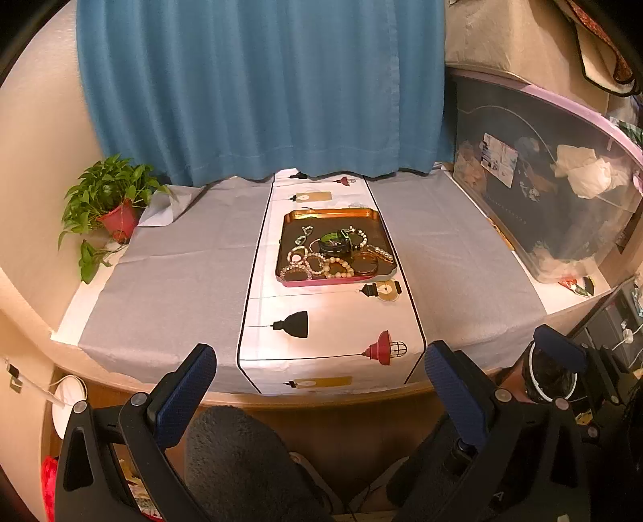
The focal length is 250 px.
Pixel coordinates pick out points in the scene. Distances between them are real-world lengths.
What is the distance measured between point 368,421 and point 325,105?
1054mm

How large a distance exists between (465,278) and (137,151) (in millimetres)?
1100

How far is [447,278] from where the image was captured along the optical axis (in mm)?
485

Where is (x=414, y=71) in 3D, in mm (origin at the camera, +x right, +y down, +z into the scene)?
(298, -629, 539)

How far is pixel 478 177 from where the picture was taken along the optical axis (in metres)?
0.642

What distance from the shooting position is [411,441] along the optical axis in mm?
675

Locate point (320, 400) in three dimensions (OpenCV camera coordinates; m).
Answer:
(0.004, 0.408, 0.713)

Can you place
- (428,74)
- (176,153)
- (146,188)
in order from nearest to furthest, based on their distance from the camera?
(428,74), (146,188), (176,153)

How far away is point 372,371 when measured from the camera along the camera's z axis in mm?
419

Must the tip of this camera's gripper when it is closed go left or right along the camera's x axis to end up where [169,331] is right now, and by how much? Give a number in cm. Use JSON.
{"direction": "left", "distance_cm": 31.2}

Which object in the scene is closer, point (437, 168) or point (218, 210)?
point (218, 210)

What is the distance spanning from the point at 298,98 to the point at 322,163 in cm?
23.7

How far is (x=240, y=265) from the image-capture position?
55.6cm

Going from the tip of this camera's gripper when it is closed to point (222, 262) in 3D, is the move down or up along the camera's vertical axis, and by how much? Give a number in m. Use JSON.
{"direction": "up", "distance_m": 0.060}

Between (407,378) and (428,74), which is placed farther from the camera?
(428,74)

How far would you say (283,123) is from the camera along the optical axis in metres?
0.720

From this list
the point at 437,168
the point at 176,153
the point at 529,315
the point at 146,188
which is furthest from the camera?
the point at 437,168

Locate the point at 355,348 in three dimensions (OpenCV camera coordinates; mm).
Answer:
(60, 128, 397)

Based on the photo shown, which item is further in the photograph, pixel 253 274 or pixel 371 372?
pixel 253 274

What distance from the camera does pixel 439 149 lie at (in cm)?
77.8

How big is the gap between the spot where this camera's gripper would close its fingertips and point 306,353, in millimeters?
286

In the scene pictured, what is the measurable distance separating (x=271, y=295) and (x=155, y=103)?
74.9cm

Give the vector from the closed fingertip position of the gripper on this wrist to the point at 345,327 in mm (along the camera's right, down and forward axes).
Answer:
(46, 63, 297)

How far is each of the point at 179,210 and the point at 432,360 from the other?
34.28 inches

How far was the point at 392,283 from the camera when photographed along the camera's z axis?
49.0cm

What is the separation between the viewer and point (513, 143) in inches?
16.41

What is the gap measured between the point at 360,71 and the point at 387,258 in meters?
0.550
